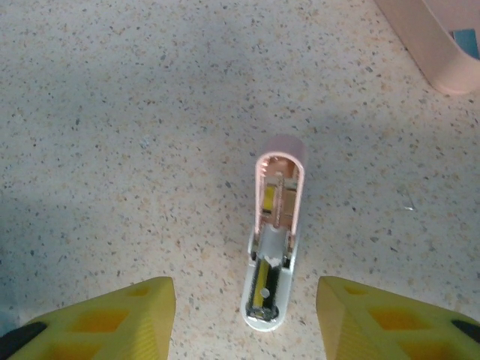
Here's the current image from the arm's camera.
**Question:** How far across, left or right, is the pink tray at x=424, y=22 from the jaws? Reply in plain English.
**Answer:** The side-to-side move that centers the gripper on the pink tray at x=424, y=22 is 0.101 meters right.

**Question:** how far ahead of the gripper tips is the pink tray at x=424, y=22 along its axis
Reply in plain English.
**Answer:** The axial distance from the jaws to the pink tray at x=424, y=22 is 0.118 meters.

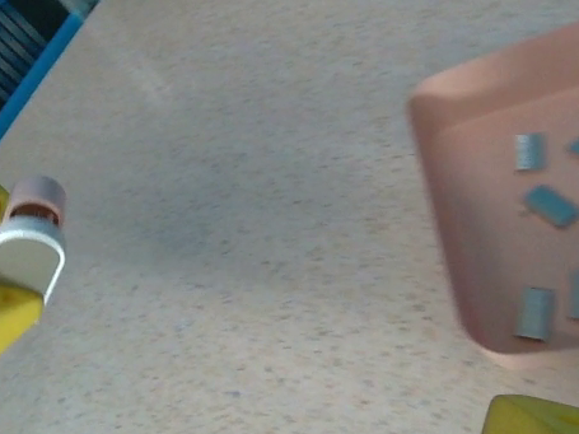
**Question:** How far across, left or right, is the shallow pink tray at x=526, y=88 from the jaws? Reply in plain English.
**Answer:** The side-to-side move that centers the gripper on the shallow pink tray at x=526, y=88 is 0.183 meters right.

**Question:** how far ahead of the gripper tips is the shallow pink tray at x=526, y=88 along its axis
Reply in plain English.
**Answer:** The axial distance from the jaws to the shallow pink tray at x=526, y=88 is 0.248 meters.

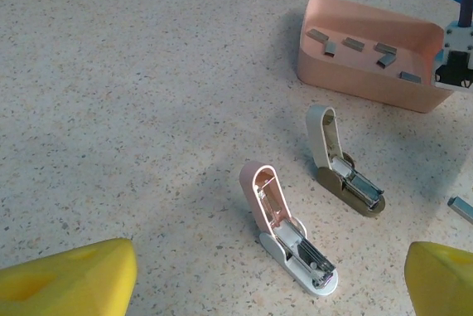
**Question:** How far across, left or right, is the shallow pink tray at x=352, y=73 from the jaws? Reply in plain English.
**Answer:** The side-to-side move that centers the gripper on the shallow pink tray at x=352, y=73 is 0.085 meters right.

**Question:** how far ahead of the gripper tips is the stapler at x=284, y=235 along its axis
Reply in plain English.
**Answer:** The axial distance from the jaws to the stapler at x=284, y=235 is 0.116 meters.

